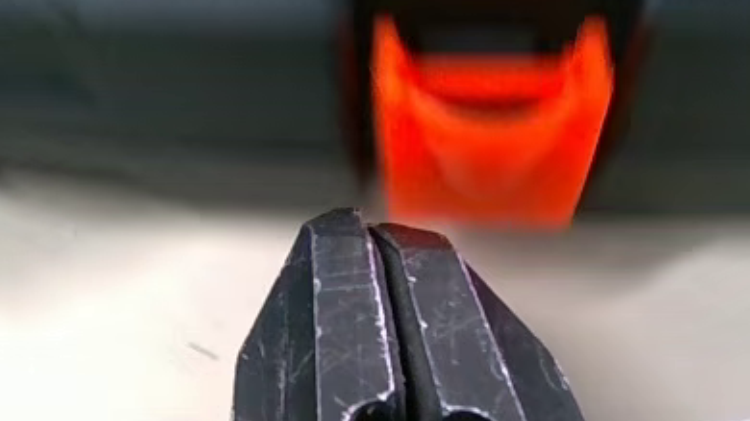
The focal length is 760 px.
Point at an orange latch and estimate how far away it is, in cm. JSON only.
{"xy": [483, 135], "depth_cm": 8.7}
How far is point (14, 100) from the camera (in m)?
0.11
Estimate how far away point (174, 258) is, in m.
0.13
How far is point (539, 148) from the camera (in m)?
0.09
